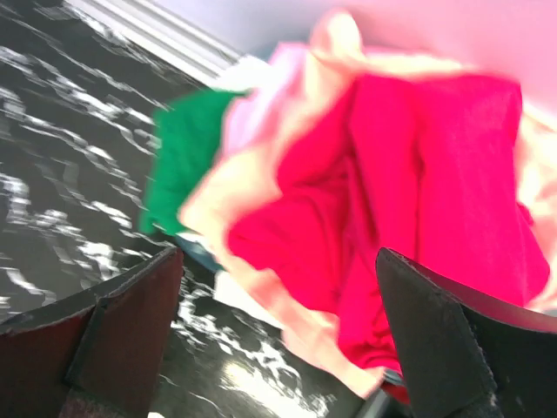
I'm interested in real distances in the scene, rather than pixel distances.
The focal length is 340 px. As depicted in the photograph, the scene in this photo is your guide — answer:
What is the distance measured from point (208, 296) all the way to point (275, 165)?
217 millimetres

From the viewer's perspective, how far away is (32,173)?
1.493 ft

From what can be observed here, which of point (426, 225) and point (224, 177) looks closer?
point (426, 225)

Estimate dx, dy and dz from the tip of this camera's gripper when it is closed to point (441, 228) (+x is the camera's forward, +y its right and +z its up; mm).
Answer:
(65, 103, 9)

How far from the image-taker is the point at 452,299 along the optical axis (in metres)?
0.089

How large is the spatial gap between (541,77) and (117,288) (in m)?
0.284

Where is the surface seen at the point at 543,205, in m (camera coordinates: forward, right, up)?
(0.267, 0.207, 0.005)

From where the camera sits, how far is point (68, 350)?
7.1 centimetres

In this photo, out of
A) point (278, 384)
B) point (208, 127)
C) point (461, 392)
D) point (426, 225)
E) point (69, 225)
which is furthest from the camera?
point (69, 225)

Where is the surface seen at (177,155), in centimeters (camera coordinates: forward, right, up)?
(33.2, -10.2, 5.6)

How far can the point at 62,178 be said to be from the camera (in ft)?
1.479

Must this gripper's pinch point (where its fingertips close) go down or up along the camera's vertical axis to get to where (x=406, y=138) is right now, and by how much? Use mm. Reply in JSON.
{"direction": "up", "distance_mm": 69}

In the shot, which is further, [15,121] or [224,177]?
[15,121]

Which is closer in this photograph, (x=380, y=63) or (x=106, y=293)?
(x=106, y=293)

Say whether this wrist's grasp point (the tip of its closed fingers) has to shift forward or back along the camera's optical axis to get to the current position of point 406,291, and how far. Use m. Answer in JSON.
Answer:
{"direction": "back", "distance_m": 0.034}

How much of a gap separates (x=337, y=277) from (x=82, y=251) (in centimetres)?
35.5

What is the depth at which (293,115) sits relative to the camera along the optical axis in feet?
0.906

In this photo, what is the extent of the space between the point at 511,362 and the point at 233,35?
1.408 feet

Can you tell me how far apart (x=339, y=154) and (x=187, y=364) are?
1.072 ft

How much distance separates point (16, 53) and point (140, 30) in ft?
0.589

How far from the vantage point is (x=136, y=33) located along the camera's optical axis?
0.457 m

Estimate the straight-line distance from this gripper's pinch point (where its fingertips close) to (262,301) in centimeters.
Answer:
16.4

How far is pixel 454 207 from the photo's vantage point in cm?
21.4

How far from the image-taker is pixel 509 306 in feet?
0.278

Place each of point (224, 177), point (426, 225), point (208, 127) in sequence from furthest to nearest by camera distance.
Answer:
1. point (208, 127)
2. point (224, 177)
3. point (426, 225)

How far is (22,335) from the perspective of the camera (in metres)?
0.060

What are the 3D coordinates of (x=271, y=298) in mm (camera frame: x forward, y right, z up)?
(298, -10, -75)
